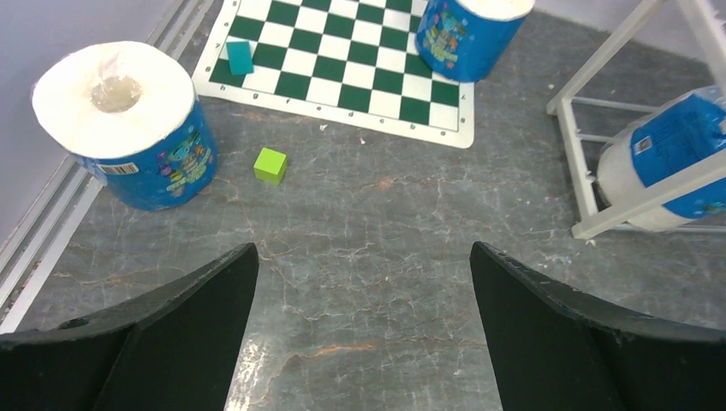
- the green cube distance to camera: 36.5 cm
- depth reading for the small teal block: 42.4 cm
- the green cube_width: 3.0 cm
